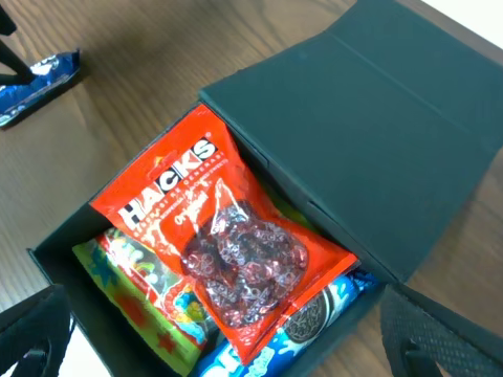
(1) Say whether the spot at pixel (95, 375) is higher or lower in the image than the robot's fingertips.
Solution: lower
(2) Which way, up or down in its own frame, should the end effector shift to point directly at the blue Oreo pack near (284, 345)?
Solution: down
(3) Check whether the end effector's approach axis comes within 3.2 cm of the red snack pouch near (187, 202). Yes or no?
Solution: no
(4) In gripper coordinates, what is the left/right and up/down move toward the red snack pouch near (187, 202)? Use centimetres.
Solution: left by 2.5, down by 4.1
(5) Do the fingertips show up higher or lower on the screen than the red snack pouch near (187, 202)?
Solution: lower
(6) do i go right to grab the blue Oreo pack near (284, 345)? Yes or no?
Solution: yes
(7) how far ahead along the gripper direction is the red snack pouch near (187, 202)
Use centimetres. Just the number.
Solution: 14.7
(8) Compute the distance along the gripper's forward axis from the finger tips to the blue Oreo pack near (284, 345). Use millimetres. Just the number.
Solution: 102
